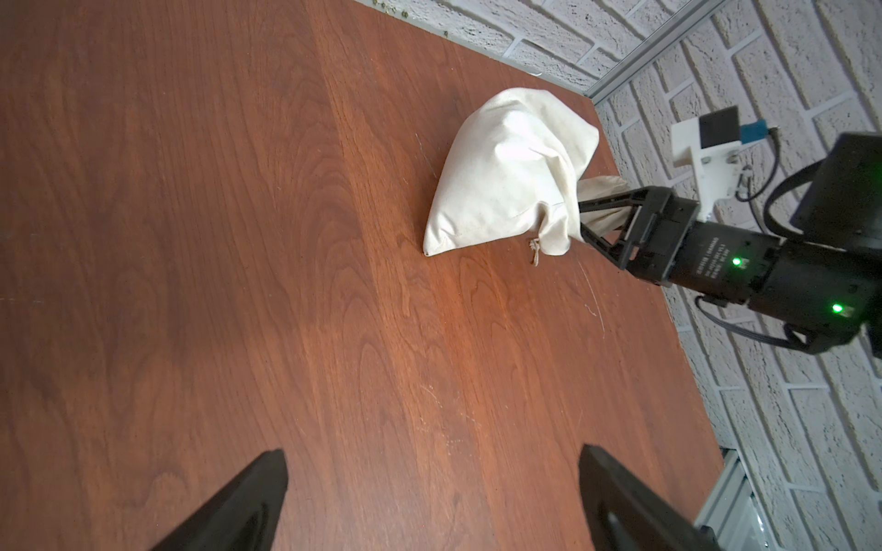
Question: How far forward of the tool tip is the soil bag at pixel x=501, y=191, along the tool axis? Reply in plain English.
Answer: Roughly 0.22 meters ahead of the tips.

Question: Which direction, left or right, aligns the end effector with the soil bag at pixel x=501, y=191? Reply in plain English.
Answer: From what I can see, right.

Question: how far up or down should you move the gripper, in its own frame, to line up on the soil bag at pixel x=501, y=191? Reply in plain English.
Answer: Roughly 0.03 meters up.

